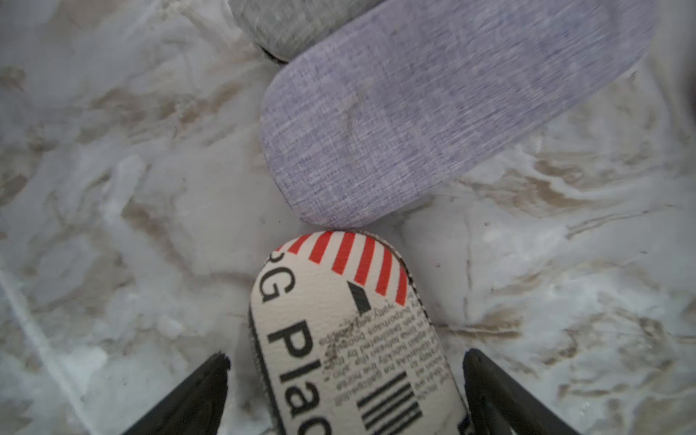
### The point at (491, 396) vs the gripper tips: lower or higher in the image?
lower

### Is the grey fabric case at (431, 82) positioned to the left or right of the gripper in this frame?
right

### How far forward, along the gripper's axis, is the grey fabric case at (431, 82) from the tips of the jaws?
approx. 1.2 in

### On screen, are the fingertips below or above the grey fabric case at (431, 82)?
below

